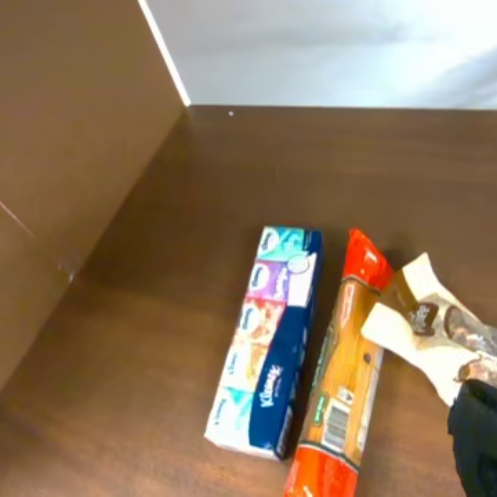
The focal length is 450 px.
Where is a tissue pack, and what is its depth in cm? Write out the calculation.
Location: (269, 338)
Edges: (243, 452), (290, 228)
Size in the image = √((290 - 243)² + (452 - 228)²) = 229 px
Real size ≈ 26.6 cm
Depth = focal length · real size / size in the image = 450 · 26.6 / 229 = 52.3 cm
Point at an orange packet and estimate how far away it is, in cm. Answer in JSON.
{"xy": [343, 366], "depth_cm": 44.4}
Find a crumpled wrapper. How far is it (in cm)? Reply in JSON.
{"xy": [470, 338], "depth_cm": 43.8}
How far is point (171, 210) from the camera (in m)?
0.732
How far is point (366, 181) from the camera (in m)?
0.651
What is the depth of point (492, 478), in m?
0.070
